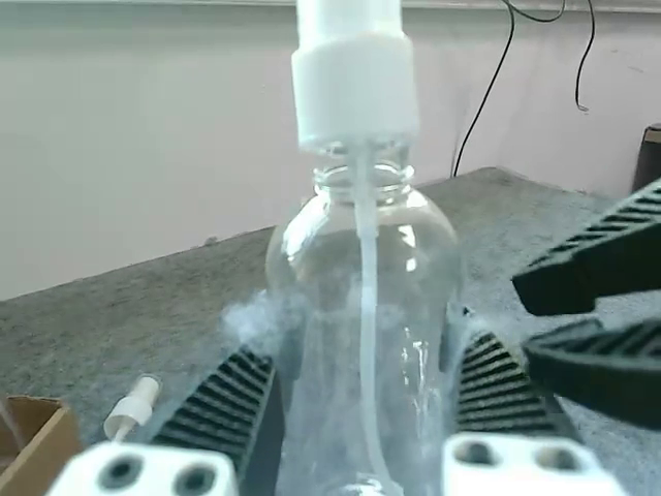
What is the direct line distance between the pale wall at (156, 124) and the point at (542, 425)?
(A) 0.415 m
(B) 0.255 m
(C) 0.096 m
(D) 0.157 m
A
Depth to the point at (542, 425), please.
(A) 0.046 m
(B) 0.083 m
B
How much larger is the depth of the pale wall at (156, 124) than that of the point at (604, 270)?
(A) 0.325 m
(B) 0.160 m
A
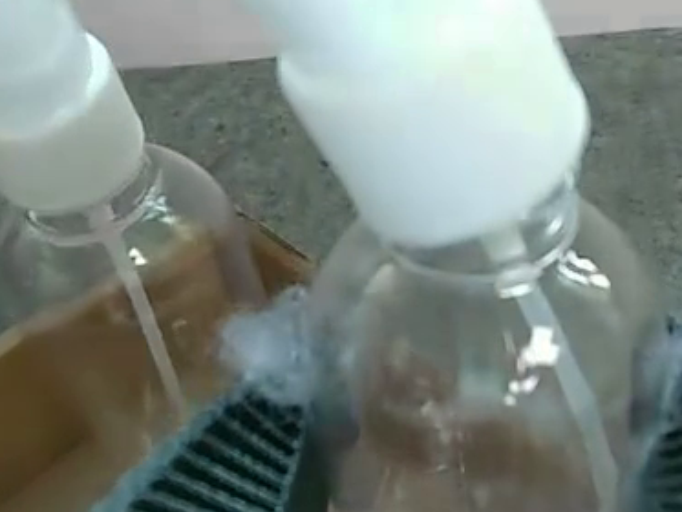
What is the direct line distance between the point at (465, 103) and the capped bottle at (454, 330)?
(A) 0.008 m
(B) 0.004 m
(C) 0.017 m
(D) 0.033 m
D
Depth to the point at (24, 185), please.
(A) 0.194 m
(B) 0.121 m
B
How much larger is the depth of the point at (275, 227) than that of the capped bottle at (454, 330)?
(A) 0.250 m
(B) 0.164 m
B
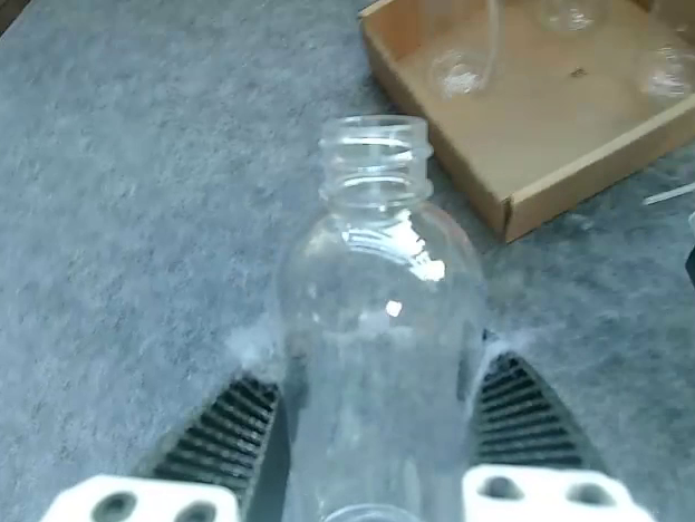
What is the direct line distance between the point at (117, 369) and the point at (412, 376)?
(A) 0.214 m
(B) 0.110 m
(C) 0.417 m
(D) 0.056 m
A
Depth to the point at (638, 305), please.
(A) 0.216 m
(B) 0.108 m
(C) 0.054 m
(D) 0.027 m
A
